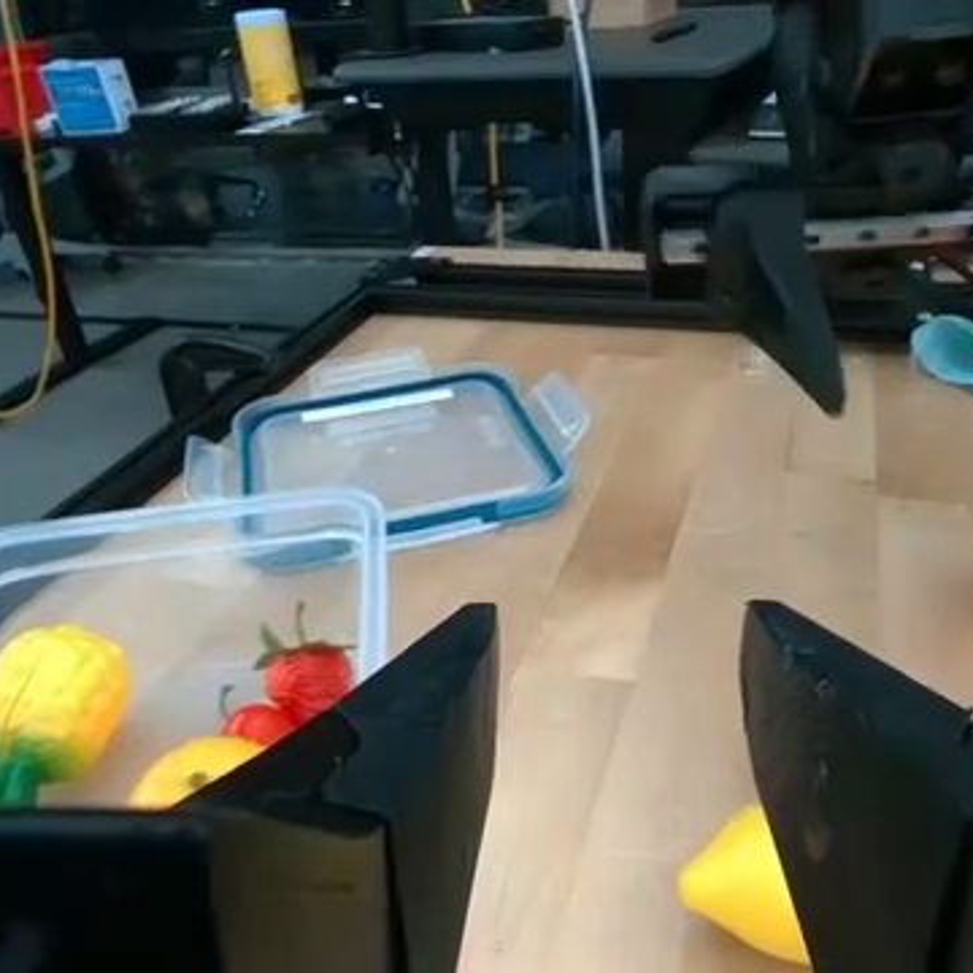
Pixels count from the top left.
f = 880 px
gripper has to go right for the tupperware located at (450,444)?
Nope

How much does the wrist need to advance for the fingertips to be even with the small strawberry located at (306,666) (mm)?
182 millimetres in the pointing direction.

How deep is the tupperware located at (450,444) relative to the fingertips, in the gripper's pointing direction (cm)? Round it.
Still 39 centimetres.

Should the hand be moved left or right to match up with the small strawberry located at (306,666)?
Left, judging by the image.

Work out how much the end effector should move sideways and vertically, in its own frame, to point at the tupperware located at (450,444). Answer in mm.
Move 67 millimetres to the left and 89 millimetres down.

